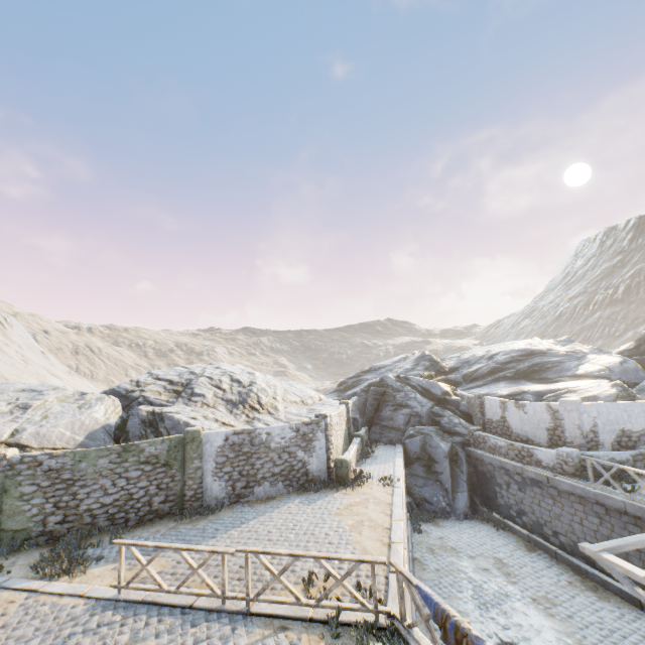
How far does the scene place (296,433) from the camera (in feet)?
49.3

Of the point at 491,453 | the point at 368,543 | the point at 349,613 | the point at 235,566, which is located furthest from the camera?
the point at 491,453

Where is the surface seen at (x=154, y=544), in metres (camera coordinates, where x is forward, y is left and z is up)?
(8.02, 4.17, -5.53)

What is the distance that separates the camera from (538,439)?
16406mm

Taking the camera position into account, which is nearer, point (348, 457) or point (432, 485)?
point (348, 457)

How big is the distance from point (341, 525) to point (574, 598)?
8819 millimetres

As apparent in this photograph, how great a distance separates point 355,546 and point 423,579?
19.2 ft

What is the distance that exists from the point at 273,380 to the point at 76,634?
2393cm

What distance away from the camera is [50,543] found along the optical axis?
11117 mm

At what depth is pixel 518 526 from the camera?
52.1 ft

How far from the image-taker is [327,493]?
1404cm

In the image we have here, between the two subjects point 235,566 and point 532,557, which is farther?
point 532,557

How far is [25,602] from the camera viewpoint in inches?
319

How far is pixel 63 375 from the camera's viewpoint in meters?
62.1

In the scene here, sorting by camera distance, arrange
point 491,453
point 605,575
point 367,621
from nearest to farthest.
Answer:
point 367,621, point 605,575, point 491,453

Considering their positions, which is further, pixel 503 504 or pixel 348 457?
pixel 503 504

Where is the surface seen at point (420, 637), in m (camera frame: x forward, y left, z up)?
(6.00, -1.83, -5.86)

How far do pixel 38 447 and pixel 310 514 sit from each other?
1131 cm

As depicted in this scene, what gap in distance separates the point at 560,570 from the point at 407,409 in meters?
10.9

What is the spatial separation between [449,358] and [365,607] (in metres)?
33.9

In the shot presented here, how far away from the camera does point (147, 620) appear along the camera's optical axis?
7188mm

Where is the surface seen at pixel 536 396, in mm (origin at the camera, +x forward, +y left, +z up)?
(22953, -15242, -5272)

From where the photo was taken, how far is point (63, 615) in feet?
24.7
